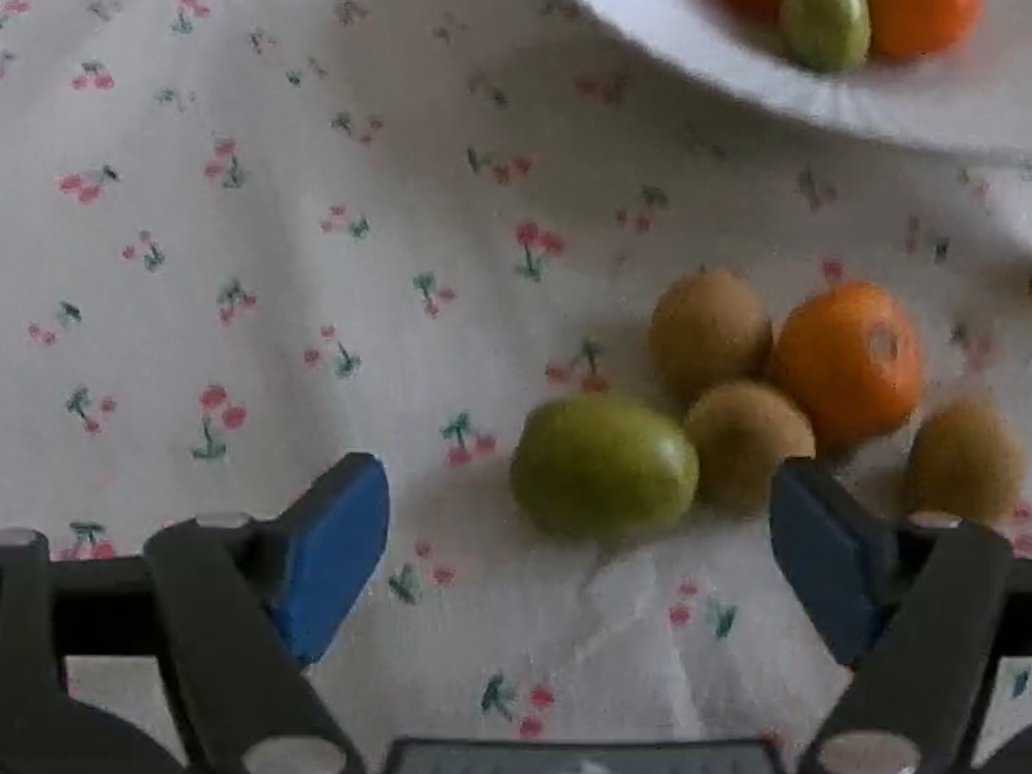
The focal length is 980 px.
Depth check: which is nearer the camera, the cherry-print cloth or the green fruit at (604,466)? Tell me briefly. The green fruit, I think.
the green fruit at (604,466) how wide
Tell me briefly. 34 millimetres, roughly.
